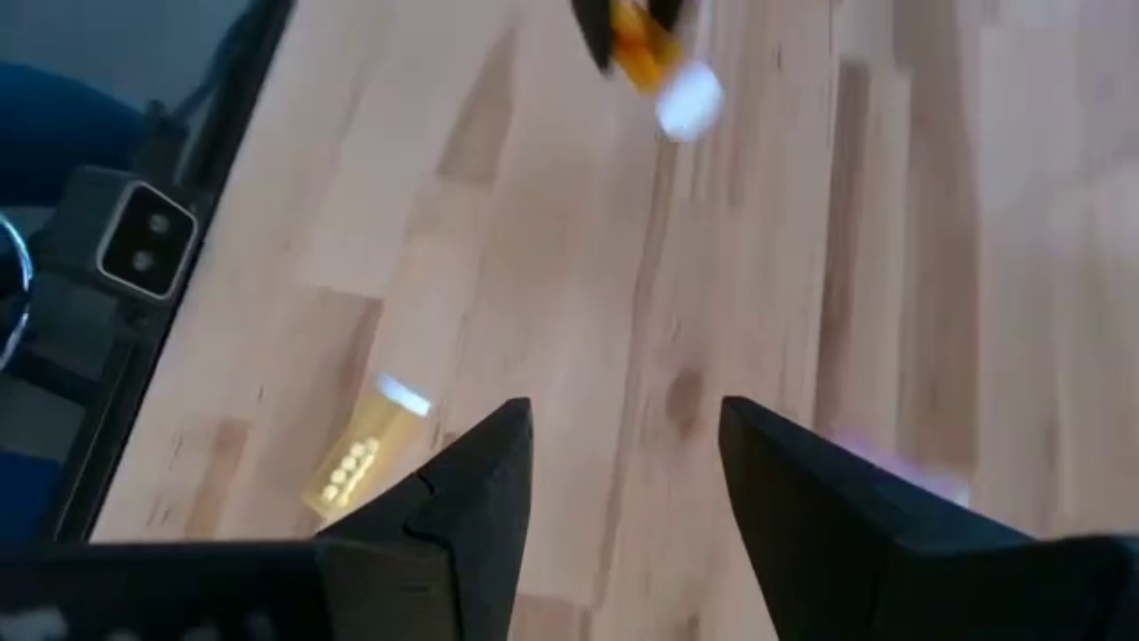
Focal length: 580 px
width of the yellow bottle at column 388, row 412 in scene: 2.5 cm.
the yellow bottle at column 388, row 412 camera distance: 27.0 cm.
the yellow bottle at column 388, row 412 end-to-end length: 6.8 cm.
